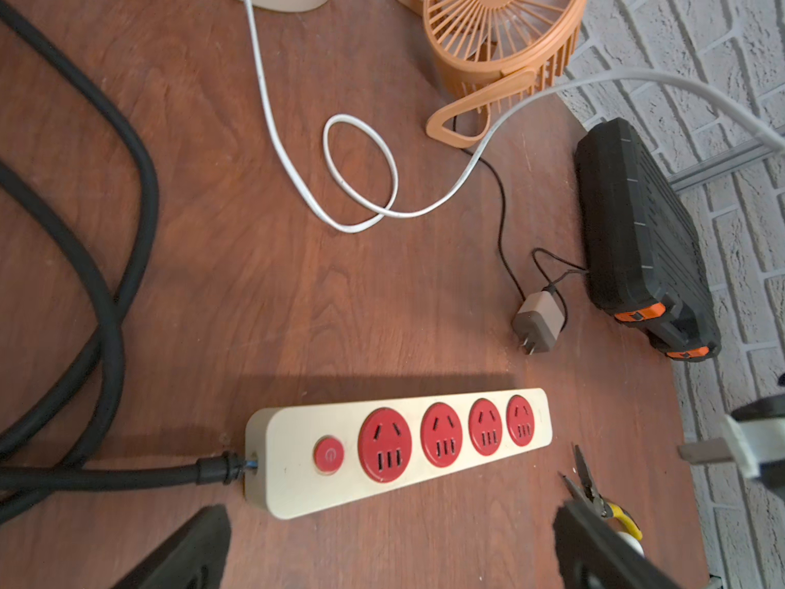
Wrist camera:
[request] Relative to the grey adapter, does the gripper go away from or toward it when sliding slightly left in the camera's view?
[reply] Away from.
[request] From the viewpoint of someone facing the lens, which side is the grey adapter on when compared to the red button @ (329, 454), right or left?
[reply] Left.
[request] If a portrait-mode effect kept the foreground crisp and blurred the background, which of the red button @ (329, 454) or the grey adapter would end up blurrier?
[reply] The grey adapter.
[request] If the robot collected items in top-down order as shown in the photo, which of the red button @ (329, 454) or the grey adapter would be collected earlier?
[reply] The grey adapter.
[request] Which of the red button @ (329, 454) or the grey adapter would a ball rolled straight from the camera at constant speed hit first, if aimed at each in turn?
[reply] The red button.
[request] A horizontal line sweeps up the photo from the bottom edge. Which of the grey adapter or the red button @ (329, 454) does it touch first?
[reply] The red button.
